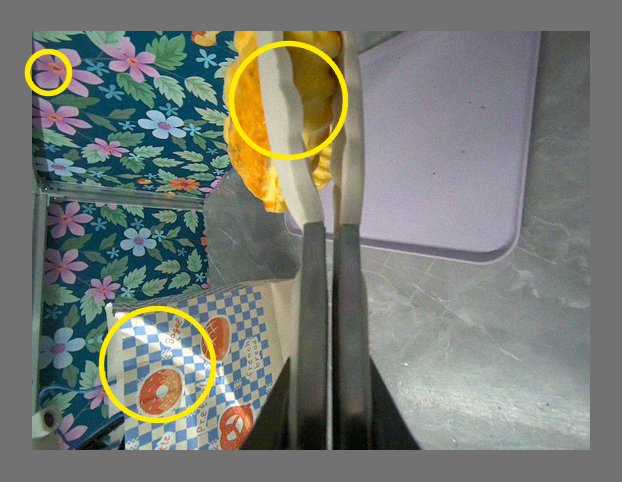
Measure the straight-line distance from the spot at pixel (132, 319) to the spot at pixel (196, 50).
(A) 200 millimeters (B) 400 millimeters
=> B
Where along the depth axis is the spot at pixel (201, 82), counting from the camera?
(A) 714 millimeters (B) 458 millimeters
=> B
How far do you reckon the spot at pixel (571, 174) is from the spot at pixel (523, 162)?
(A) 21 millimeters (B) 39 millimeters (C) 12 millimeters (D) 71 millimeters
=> B
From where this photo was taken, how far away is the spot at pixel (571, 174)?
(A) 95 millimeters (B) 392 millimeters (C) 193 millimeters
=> C
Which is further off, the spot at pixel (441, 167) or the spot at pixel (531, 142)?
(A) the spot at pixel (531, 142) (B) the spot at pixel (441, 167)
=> B
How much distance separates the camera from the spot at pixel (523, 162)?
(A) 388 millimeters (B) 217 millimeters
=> B
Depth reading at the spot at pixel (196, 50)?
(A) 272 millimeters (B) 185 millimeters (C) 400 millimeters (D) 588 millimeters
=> C
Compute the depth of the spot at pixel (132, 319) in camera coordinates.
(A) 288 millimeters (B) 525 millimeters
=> A
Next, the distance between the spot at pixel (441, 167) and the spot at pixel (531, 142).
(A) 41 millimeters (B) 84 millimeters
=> B
